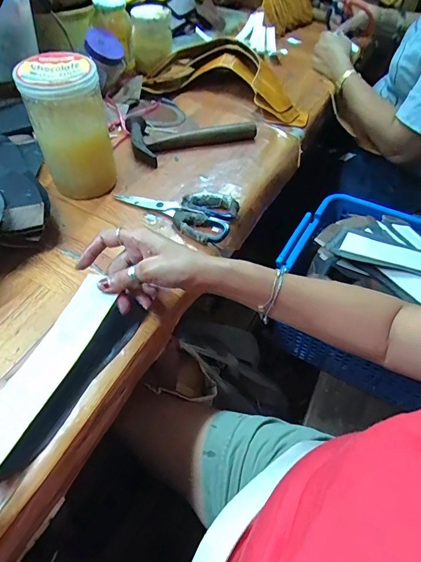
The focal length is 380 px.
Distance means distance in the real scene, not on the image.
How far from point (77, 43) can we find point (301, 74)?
482 mm

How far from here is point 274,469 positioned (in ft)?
1.44

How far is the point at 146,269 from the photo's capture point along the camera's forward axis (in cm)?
38.4

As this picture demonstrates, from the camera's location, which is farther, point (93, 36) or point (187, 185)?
point (93, 36)

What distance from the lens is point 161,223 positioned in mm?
538

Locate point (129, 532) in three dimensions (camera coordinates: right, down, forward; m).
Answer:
(-0.120, 0.373, 0.561)

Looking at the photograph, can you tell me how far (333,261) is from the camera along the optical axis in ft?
2.07

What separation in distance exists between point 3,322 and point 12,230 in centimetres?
11.3

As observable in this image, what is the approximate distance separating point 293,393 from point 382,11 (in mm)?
1018

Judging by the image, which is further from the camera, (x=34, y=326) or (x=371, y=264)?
(x=371, y=264)

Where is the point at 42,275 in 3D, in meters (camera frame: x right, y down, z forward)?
(-0.209, -0.007, 0.472)

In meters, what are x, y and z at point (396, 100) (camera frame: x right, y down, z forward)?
(0.374, -0.364, 0.763)

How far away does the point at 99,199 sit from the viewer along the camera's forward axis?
0.57 meters

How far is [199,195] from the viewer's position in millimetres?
549

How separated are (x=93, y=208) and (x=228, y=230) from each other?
0.656ft

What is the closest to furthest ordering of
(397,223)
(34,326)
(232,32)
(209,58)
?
(34,326) < (397,223) < (209,58) < (232,32)

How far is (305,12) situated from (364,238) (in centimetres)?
84.3

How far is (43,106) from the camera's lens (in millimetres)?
460

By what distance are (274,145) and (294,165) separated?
0.05 m

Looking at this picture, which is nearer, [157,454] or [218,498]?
[218,498]

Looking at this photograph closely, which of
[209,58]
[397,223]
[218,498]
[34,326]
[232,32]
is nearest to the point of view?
[34,326]

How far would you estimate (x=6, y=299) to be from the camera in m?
0.45

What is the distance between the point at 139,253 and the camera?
0.41 m
